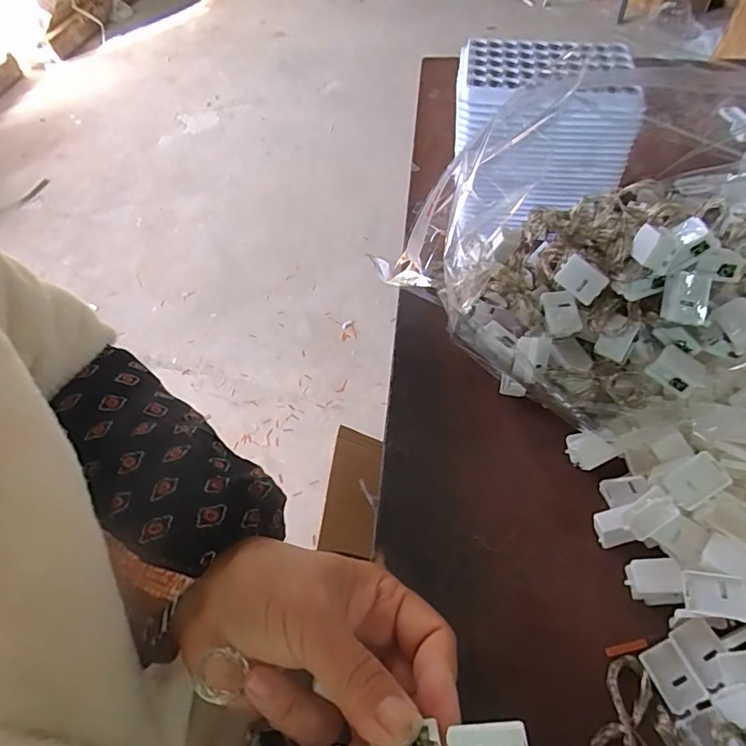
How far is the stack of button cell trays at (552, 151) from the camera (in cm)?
39.7
